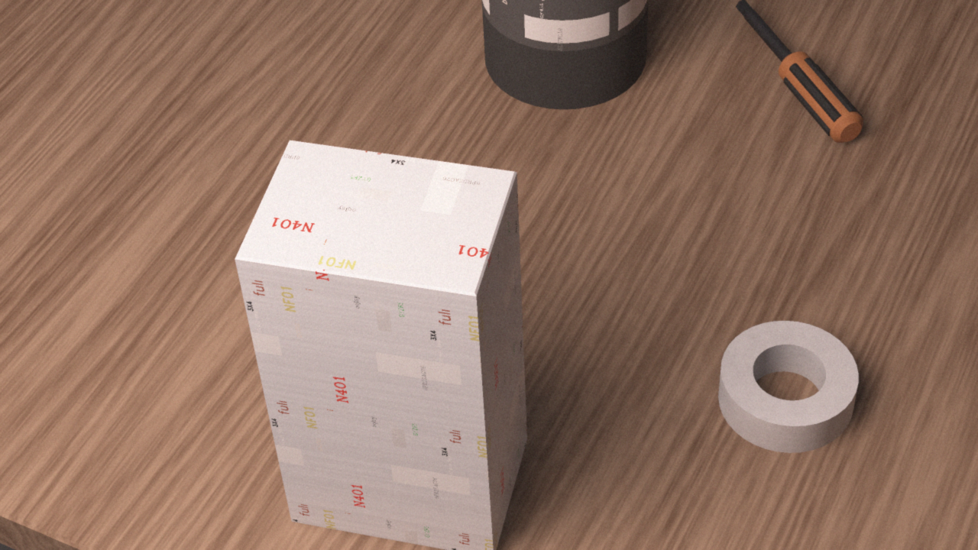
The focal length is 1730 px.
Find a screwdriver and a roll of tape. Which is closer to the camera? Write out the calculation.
Screwdriver: pixel (809, 83), depth ≈ 89.1 cm
Roll of tape: pixel (779, 415), depth ≈ 74.6 cm
Depths: 74.6 < 89.1
Closer to the camera: roll of tape
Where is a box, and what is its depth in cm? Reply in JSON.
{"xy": [390, 342], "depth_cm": 63.4}
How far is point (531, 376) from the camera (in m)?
0.790
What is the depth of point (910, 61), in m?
0.927
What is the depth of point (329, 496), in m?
0.719
